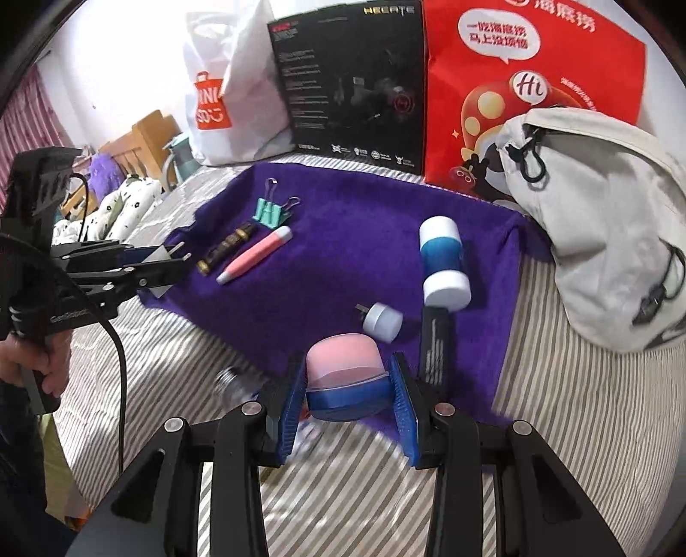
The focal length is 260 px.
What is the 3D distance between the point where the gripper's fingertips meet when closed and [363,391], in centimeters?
3.1

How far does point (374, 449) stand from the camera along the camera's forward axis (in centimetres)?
15.4

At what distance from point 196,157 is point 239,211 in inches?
9.96

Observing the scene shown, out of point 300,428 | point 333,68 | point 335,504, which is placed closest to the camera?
point 335,504

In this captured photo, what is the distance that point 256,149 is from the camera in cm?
36.6

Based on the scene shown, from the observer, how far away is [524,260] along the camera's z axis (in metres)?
0.222

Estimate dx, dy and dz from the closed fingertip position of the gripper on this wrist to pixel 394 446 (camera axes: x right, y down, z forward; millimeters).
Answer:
(30, 67, 24)

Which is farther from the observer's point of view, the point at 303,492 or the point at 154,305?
the point at 154,305

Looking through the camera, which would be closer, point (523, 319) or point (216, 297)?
point (523, 319)

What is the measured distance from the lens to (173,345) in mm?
216

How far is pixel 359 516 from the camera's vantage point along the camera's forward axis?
0.417ft

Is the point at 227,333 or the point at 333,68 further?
the point at 333,68

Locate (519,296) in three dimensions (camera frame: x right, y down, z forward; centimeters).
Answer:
(15.4, 0.4, 20.3)

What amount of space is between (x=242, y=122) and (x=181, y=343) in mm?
320

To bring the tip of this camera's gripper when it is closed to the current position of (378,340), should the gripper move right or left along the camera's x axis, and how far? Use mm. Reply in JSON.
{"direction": "right", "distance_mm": 21}

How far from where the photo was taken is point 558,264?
0.605 ft

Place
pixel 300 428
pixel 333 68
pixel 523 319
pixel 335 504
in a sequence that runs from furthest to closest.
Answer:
pixel 333 68 → pixel 523 319 → pixel 300 428 → pixel 335 504

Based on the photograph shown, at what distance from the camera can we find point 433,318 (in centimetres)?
18.7

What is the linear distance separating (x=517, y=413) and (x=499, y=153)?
0.739ft

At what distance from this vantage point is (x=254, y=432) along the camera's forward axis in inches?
2.60

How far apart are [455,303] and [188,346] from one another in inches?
9.42

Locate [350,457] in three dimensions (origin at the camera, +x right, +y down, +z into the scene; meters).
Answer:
(0.001, 0.112, 0.153)

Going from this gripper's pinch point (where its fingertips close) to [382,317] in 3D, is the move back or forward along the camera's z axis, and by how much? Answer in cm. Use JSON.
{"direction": "forward", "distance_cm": 5.3}

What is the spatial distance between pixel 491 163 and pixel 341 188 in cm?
16.9

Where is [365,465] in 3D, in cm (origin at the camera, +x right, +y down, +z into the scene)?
(1.1, 11.6, 14.8)

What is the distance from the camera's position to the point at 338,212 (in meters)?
0.280

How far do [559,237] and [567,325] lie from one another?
91 mm
